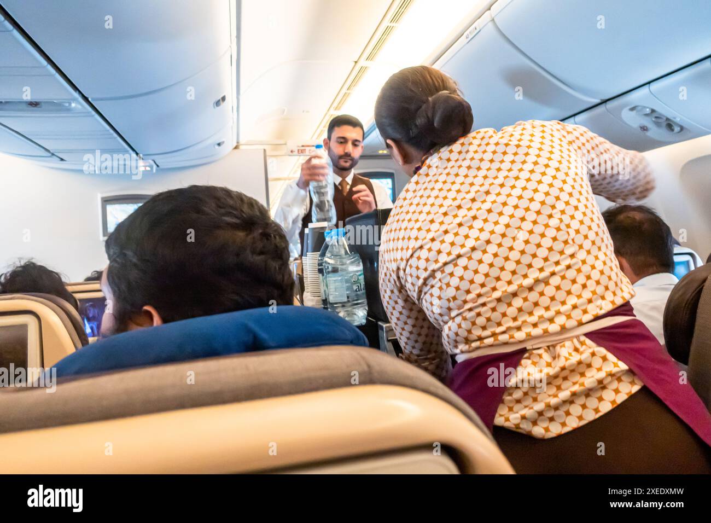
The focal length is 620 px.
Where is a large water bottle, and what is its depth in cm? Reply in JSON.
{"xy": [344, 279], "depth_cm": 163.2}
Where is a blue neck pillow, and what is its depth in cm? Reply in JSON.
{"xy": [213, 340], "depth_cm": 67.6}
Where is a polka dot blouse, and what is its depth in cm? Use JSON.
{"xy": [514, 264], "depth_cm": 102.9}
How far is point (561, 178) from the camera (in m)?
1.054
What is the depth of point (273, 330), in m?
0.694
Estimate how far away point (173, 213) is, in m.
0.912
